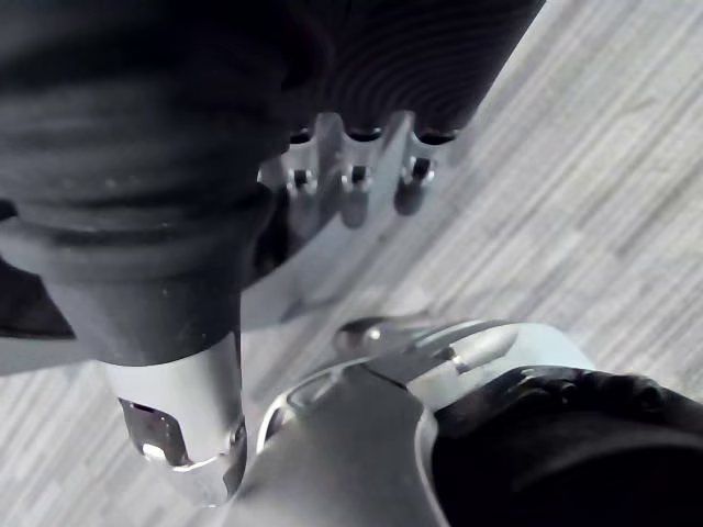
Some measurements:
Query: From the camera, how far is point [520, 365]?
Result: 18.9 centimeters.
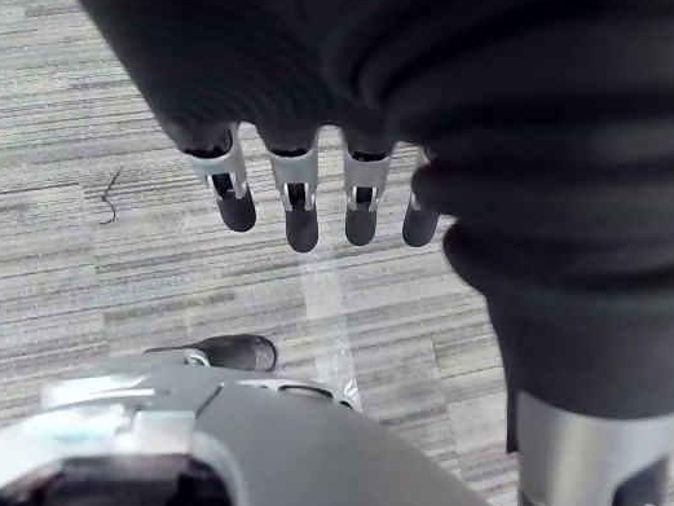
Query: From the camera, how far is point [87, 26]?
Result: 58.2 centimeters.
